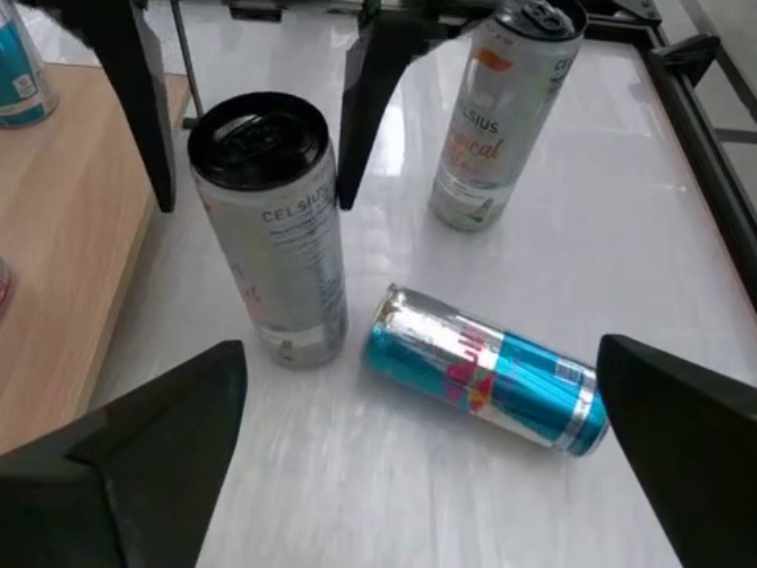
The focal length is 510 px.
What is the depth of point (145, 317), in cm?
32.9
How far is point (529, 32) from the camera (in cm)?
25.9
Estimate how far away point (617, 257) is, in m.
0.390
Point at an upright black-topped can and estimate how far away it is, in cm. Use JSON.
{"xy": [272, 221], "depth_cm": 19.5}
